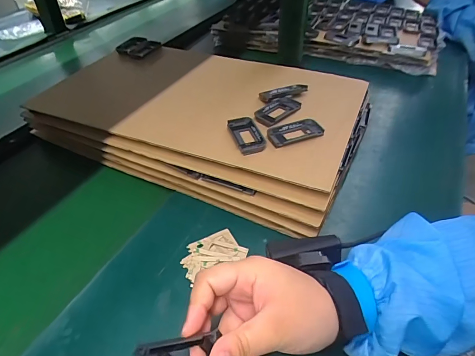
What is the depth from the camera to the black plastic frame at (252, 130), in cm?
46.9
